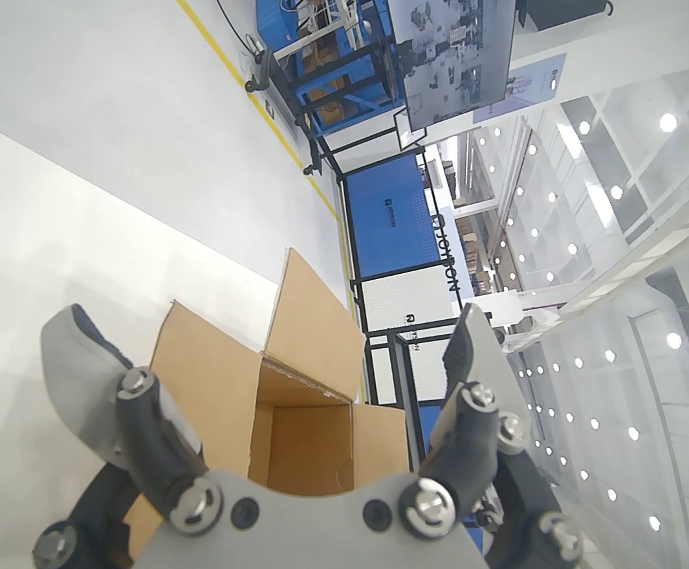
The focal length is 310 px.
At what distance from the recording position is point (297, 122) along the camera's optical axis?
109.40 inches

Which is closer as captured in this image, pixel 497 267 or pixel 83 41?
pixel 83 41

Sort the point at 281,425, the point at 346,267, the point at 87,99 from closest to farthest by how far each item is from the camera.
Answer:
the point at 281,425 < the point at 87,99 < the point at 346,267

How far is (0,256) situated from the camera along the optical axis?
0.216 metres

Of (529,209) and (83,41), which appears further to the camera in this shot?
(529,209)

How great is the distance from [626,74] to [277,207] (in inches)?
136.47

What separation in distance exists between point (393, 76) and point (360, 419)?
2738 millimetres

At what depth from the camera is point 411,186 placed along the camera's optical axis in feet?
11.925

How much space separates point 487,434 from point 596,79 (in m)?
4.190

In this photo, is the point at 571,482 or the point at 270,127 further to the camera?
the point at 571,482

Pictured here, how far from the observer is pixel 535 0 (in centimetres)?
255.5

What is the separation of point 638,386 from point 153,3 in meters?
6.023

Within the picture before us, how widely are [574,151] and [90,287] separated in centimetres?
527.9

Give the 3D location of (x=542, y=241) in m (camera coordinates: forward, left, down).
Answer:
(5.168, -3.142, -0.687)

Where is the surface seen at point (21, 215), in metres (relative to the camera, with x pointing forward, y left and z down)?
(0.236, 0.285, -0.063)

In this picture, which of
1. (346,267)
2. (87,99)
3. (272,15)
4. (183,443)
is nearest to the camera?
(183,443)

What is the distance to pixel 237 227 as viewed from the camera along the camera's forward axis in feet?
5.471

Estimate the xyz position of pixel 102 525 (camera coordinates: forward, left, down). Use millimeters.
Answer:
(59, 54, 55)

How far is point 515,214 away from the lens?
5.574 m

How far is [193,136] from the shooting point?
4.796 ft

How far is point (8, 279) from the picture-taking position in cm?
21.9

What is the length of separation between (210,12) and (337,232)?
212.7 cm

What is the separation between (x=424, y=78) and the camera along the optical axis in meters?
2.388
